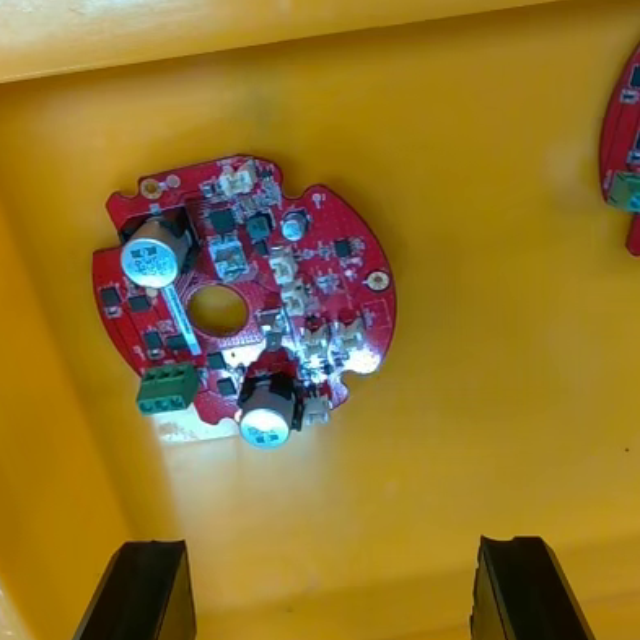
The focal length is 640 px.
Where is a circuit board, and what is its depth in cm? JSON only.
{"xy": [313, 290], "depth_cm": 18.9}
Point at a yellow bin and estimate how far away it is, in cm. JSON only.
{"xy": [447, 0], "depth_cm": 11.0}
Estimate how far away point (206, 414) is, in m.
0.21
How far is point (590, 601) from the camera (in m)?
0.29
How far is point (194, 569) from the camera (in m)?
0.26
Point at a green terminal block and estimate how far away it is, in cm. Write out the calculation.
Position in the image: (170, 388)
Opposite edges: (138, 393), (198, 383)
Apparent span = √((198 − 138)² + (393 − 383)²) = 61 px
True span ≈ 1.8 cm
Distance from the camera = focal length × true span / apparent span = 640 × 1.8 / 61 = 18.9 cm
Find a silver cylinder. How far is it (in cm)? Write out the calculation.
Position in the image: (153, 253)
Opposite edges: (139, 284), (167, 227)
Apparent span = √((167 − 139)² + (284 − 227)²) = 64 px
True span ≈ 1.7 cm
Distance from the camera = focal length × true span / apparent span = 640 × 1.7 / 64 = 17.0 cm
